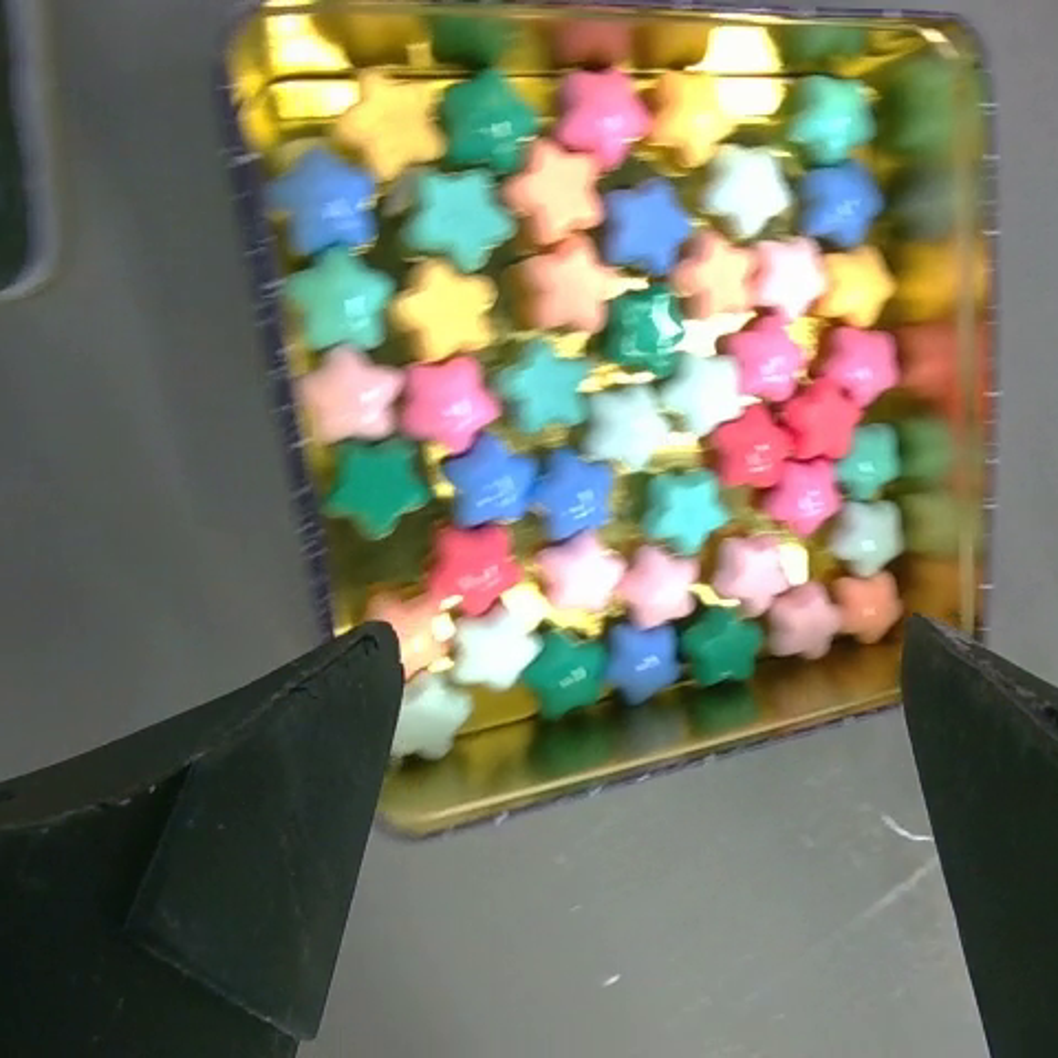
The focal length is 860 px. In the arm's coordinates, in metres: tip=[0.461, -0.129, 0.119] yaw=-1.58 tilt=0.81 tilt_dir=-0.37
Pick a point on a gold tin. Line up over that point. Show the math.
Gold tin: at (300, 56)
Spot straight below the gripper: (540, 565)
Gap right in the picture ≈ -0.054 m
Gap up in the picture ≈ 0.115 m
Picture right, in the arm's axes = (cos(yaw), sin(yaw)) = (cos(-1.58), sin(-1.58)) = (-0.009, -1.000)
Picture up, in the arm's axes = (-sin(yaw), cos(yaw)) = (1.000, -0.009)
Move = gap right × picture right + gap up × picture up = -0.054 × (-0.009, -1.000) + 0.115 × (1.000, -0.009) = (0.115, 0.053) m
Goal = tip + move = (0.461, -0.129) + (0.115, 0.053) = (0.576, -0.076) m
Distance to move = √(0.115² + 0.053²) = 0.127 m
Already lined up (within 0.02 m)? 0.127 ≥ 0.02, so no
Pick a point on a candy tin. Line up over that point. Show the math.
Candy tin: at (627, 281)
Spot straight below the gripper: (540, 565)
Gap right in the picture ≈ 0.022 m
Gap up in the picture ≈ 0.073 m
Picture right, in the arm's axes = (cos(yaw), sin(yaw)) = (cos(-1.58), sin(-1.58)) = (-0.009, -1.000)
Picture up, in the arm's axes = (-sin(yaw), cos(yaw)) = (1.000, -0.009)
Move = gap right × picture right + gap up × picture up = 0.022 × (-0.009, -1.000) + 0.073 × (1.000, -0.009) = (0.073, -0.023) m
Goal = tip + move = (0.461, -0.129) + (0.073, -0.023) = (0.534, -0.152) m
Distance to move = √(0.073² + (-0.023)²) = 0.077 m
Already lined up (within 0.02 m)? 0.077 ≥ 0.02, so no
